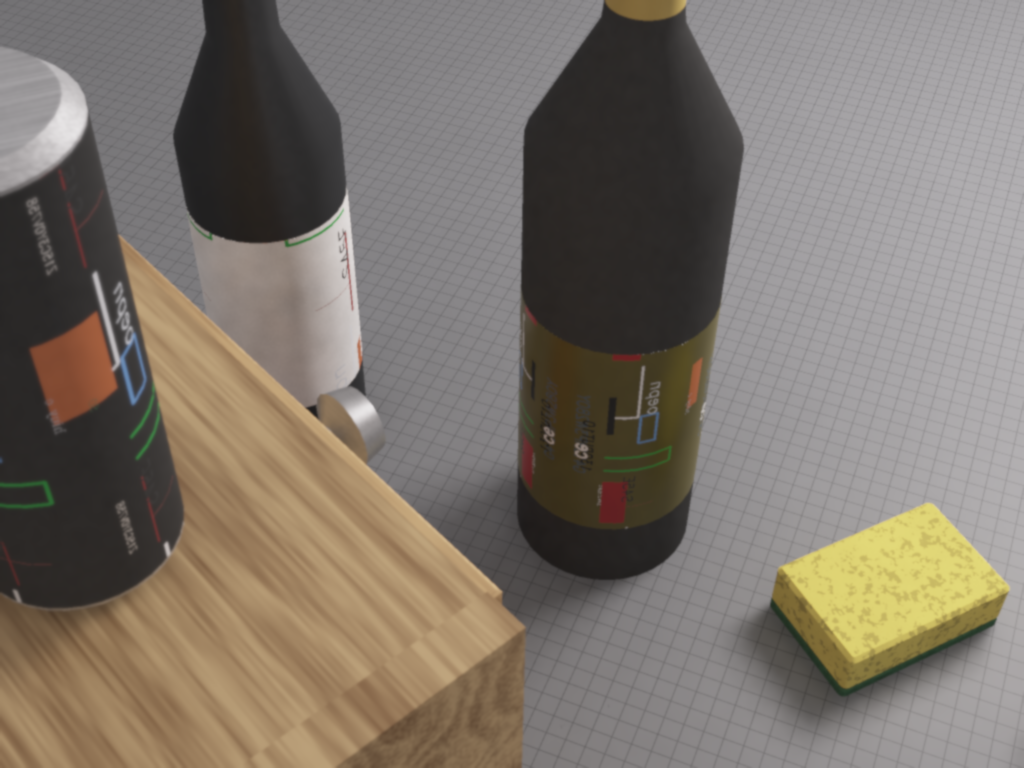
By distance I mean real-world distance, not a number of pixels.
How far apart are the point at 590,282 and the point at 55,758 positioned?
30.4 centimetres

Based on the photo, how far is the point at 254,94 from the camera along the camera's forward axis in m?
0.610

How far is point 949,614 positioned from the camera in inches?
25.76

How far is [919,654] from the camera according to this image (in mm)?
667

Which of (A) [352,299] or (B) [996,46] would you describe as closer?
(A) [352,299]

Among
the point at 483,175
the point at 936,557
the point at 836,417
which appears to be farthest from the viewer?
the point at 483,175

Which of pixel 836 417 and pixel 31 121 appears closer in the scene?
pixel 31 121

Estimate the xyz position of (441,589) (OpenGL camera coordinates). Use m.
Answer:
(-0.018, -0.052, -0.363)

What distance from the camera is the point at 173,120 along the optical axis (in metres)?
0.973

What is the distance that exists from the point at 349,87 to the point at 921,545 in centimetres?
53.0

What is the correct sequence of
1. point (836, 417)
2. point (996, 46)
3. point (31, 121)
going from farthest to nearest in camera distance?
point (996, 46), point (836, 417), point (31, 121)

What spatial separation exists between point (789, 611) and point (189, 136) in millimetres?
352

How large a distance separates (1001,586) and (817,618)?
90mm

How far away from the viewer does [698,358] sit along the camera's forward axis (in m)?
0.615

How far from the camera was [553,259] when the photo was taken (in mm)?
573

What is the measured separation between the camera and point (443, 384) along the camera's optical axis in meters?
0.797

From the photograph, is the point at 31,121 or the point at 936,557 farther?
the point at 936,557

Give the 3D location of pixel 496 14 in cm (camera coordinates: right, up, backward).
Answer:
(-1.2, 27.8, -107.2)

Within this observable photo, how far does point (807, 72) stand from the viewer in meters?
1.021

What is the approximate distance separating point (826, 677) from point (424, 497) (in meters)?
0.221

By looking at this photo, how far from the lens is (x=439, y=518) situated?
0.730 m

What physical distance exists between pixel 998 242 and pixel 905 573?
12.04 inches

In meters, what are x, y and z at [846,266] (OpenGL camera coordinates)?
(0.205, 0.072, -0.872)
